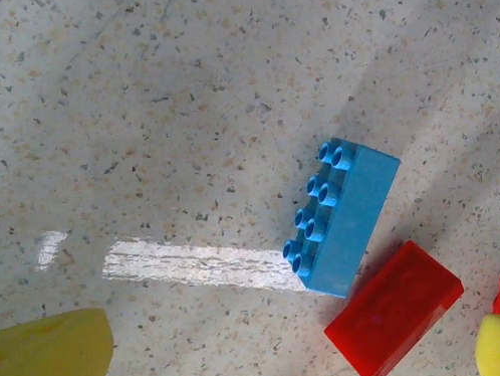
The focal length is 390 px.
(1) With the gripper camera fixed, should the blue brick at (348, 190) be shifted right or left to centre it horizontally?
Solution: left
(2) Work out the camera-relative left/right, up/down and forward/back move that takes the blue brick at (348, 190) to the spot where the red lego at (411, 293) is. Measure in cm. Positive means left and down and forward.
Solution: -3.4, 4.9, 2.9
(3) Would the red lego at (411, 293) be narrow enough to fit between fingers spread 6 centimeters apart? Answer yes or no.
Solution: Yes.
